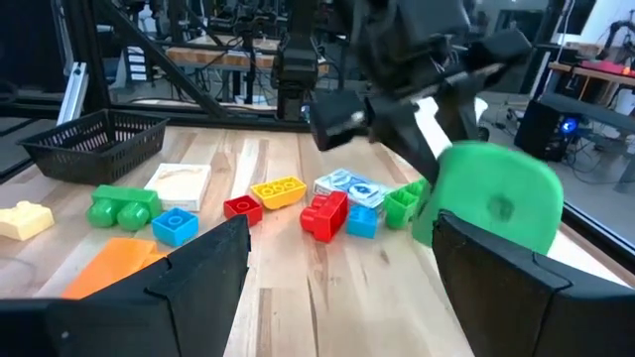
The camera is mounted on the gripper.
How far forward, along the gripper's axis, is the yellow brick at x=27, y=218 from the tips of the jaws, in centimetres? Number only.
17.9

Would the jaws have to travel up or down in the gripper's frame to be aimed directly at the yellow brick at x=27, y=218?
down

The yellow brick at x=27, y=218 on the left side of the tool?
yes

